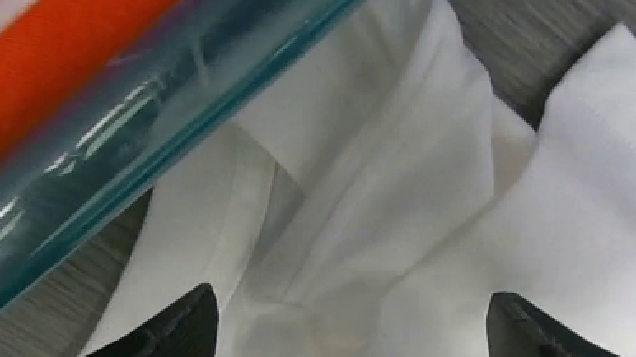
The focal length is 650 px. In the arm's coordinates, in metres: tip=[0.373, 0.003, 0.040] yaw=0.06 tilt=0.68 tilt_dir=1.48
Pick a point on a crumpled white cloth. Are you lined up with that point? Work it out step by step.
Crumpled white cloth: at (388, 239)
Spot straight below the gripper: (351, 286)
Error right in the picture ≈ 0.009 m
Error up in the picture ≈ 0.012 m
Picture right, in the arm's axes = (cos(yaw), sin(yaw)) = (cos(0.06), sin(0.06)) = (0.998, 0.060)
Picture up, in the arm's axes = (-sin(yaw), cos(yaw)) = (-0.060, 0.998)
Move = error right × picture right + error up × picture up = 0.009 × (0.998, 0.060) + 0.012 × (-0.060, 0.998) = (0.008, 0.013) m
Target = tip + move = (0.373, 0.003) + (0.008, 0.013) = (0.381, 0.016) m
Length of the move = √(0.008² + 0.013²) = 0.015 m
Lined up (within 0.02 m)? 0.015 < 0.02, so yes
